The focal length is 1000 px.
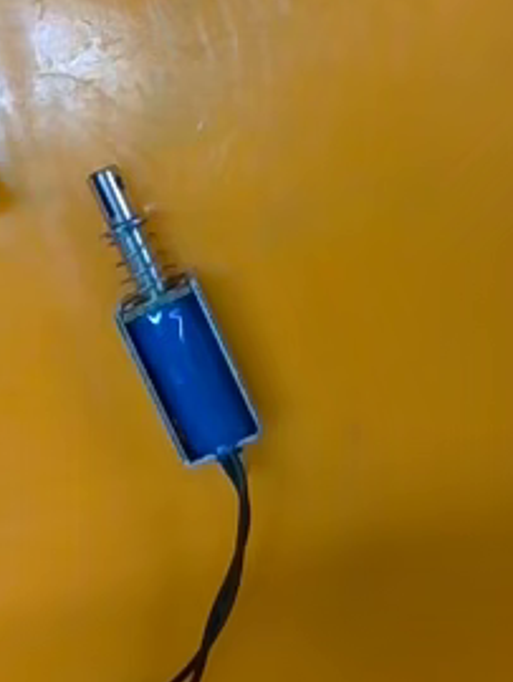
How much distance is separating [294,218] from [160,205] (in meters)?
0.024

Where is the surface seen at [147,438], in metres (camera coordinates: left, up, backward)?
(0.020, -0.018, -0.182)

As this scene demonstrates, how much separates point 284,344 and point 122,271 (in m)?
0.032

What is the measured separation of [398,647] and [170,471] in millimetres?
58

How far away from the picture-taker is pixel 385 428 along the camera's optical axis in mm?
185

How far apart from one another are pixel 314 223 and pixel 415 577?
7.1cm

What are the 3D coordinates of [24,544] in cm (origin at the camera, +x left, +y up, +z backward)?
(4.4, -3.9, -18.5)

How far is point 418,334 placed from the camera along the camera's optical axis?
18.2 cm

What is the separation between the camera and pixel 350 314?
0.181 meters

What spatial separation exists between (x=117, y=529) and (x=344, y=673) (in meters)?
0.054

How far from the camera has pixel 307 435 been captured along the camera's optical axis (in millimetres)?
184

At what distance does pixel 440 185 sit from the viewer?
6.98 inches

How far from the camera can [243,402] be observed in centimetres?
17.3

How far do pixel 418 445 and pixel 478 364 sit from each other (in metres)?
0.019

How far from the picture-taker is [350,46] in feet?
0.564

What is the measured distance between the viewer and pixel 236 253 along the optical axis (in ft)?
0.581

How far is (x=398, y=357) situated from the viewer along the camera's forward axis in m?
0.183

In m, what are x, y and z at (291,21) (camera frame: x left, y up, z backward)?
(-0.006, 0.053, -0.170)
